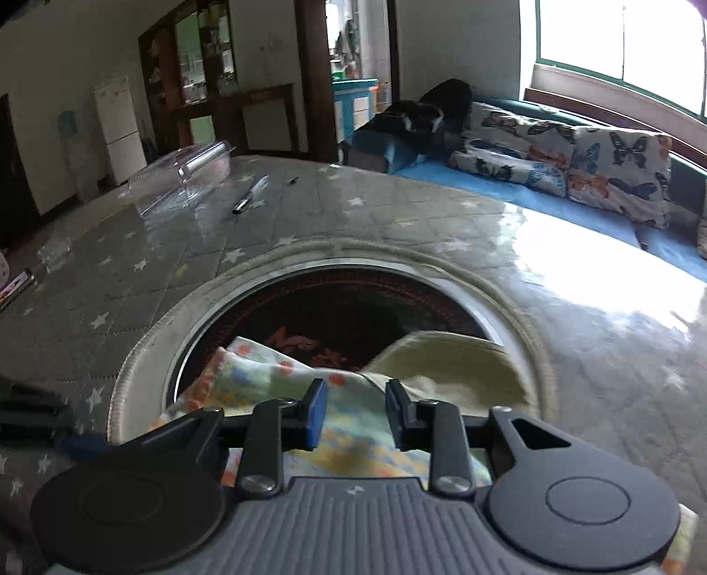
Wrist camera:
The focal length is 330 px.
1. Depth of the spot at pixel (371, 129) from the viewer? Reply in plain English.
The spot at pixel (371, 129) has a depth from the camera of 136.0 centimetres.
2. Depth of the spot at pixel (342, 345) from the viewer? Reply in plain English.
The spot at pixel (342, 345) has a depth from the camera of 23.2 centimetres.
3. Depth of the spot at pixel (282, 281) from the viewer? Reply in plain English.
The spot at pixel (282, 281) has a depth from the camera of 29.5 centimetres.
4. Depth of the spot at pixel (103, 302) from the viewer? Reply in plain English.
The spot at pixel (103, 302) has a depth from the camera of 28.9 centimetres.
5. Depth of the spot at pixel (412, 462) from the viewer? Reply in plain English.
The spot at pixel (412, 462) has a depth from the camera of 13.6 centimetres.
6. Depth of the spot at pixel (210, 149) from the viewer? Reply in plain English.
The spot at pixel (210, 149) has a depth from the camera of 49.8 centimetres.
